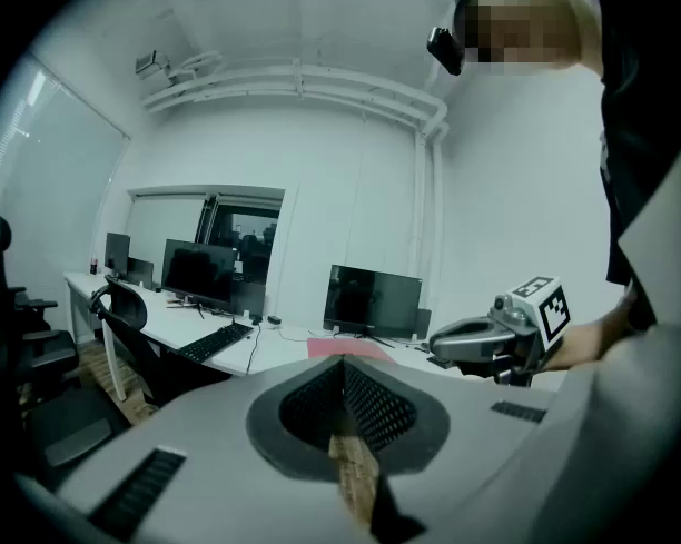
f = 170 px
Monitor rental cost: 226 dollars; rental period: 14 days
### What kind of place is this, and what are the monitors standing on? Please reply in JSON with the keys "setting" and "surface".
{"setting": "office", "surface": "white desks"}

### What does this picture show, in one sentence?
It is a wide-angle view of a white-walled office with desks, monitors and dark chairs, with a gripper in the foreground and a person at the right holding a similar device.

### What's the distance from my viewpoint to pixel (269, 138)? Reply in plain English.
In camera coordinates, pixel (269, 138) has a depth of 125.7 cm.

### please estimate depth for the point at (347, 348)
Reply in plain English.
The camera is separated from the point at (347, 348) by 90.3 cm.

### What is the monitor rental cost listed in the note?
226 dollars

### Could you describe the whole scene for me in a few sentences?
A fisheye camera looks past a gripper's grey body and dark, mesh-textured jaws into an office. White desks with black monitors and a keyboard stand along the far wall, with dark chairs on the left and white pipes running overhead. On the right, a person in dark clothing is holding a gripper-like device with a black-and-white square marker on it.

